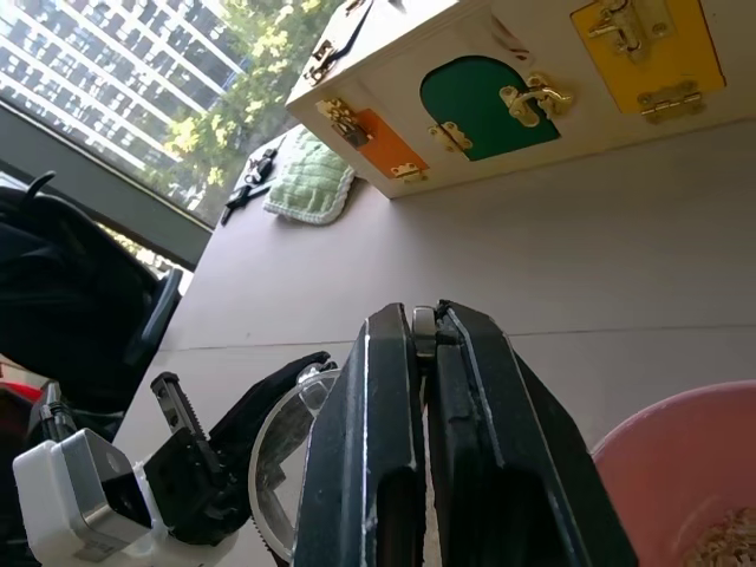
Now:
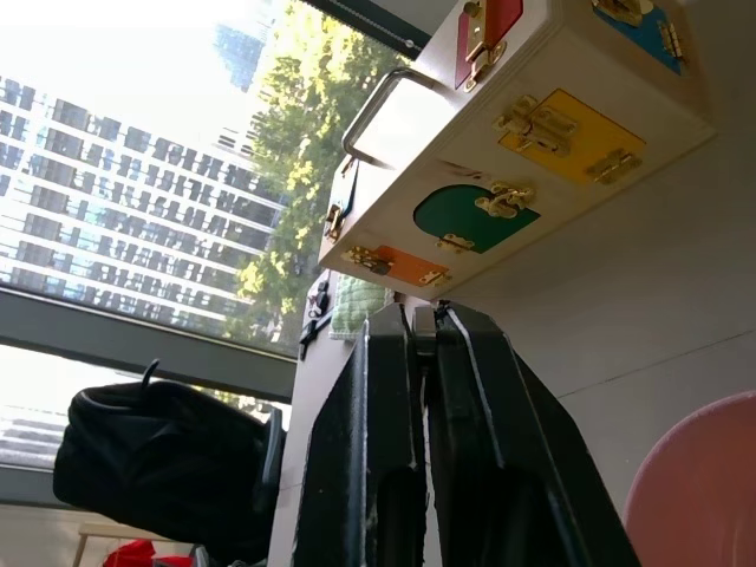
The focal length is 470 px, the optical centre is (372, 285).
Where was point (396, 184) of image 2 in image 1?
[423, 28]
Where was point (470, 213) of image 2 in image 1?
[488, 103]
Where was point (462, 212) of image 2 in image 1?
[479, 98]
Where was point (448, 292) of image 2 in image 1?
[416, 195]
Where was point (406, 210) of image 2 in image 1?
[418, 71]
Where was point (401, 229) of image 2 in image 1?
[399, 96]
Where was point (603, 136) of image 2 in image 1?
[687, 54]
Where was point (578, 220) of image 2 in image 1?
[593, 157]
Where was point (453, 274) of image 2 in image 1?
[430, 175]
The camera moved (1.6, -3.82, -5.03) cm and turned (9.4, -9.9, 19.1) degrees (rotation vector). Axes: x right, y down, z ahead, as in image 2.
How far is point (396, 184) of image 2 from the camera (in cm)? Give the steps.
Match in image 1: (423, 28)
Lens distortion: small
Without the rotation = (423, 28) rotated by (-9.4, 9.9, -19.1) degrees = (428, 101)
Disparity in y = 101 − 184 = -83 px
Pixels from centre = 101 − 285 = -184 px
Depth = (focal length × move down − pixels from centre × move ahead) / disparity = (470 × (-3.82) − (-184) × (-5.03)) / (-83) = (-1795.4 − 925.52) / (-83) = -2720.92 / (-83) = 32.8 cm
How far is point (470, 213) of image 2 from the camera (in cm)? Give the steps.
Match in image 1: (488, 103)
Lens distortion: small
Without the rotation = (488, 103) rotated by (-9.4, 9.9, -19.1) degrees = (514, 139)
Disparity in y = 139 − 213 = -74 px
Pixels from centre = 139 − 285 = -146 px
Depth = (focal length × move down − pixels from centre × move ahead) / disparity = (470 × (-3.82) − (-146) × (-5.03)) / (-74) = (-1795.4 − 734.38) / (-74) = -2529.78 / (-74) = 34.2 cm
